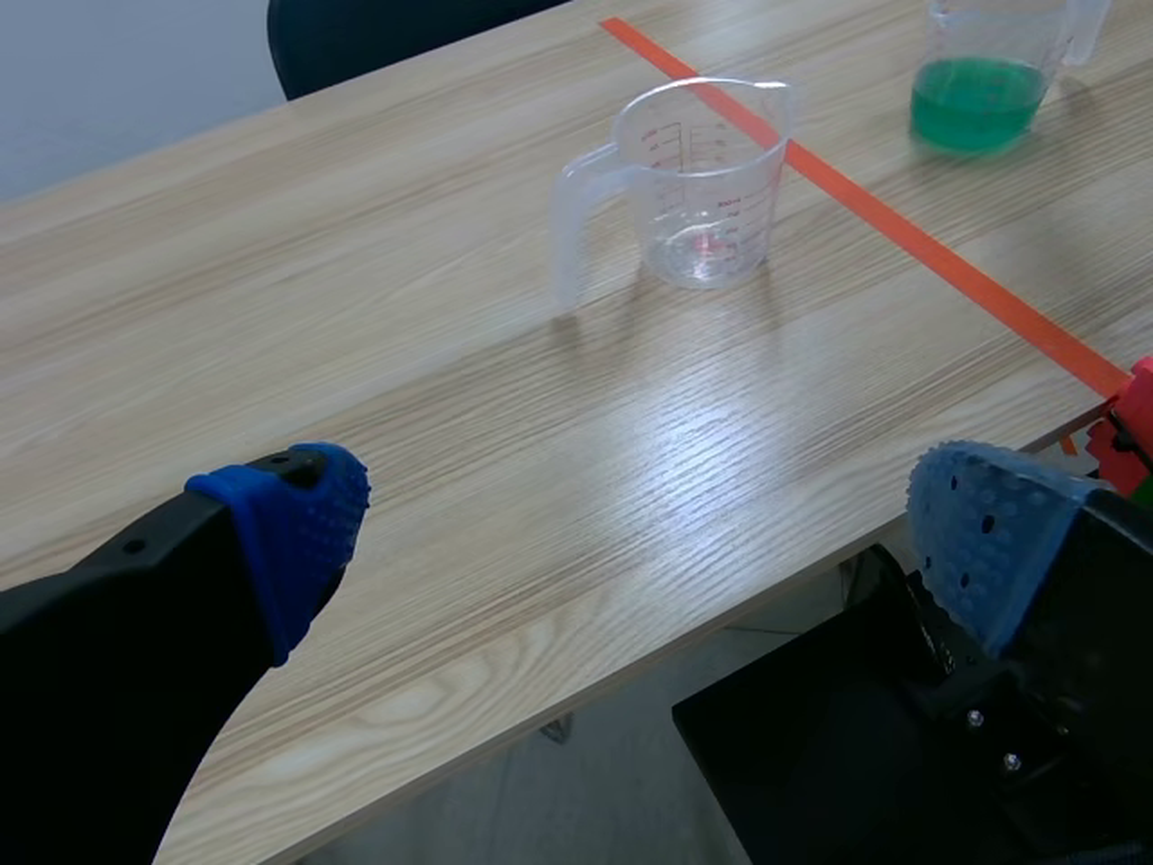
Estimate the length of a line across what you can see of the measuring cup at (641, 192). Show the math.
Real span ≈ 11.5 cm
Edge pixels: (553, 205), (779, 172)
Span in the image = √((779 − 553)² + (205 − 172)²) = 228 px
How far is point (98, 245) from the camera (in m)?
0.522
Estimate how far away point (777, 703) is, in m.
0.511
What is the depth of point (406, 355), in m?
0.409
